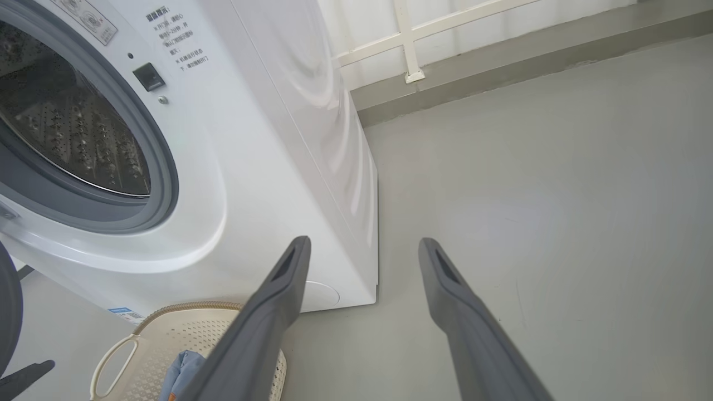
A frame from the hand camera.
farther object (the surface at (x=156, y=352) | the surface at (x=330, y=244)): the surface at (x=156, y=352)
less depth (the surface at (x=542, y=265) vs the surface at (x=310, y=193)): the surface at (x=310, y=193)
the surface at (x=487, y=33) vs the surface at (x=394, y=358) depth delta: 62.0 centimeters
the surface at (x=560, y=315) z-depth: 39.7 centimeters
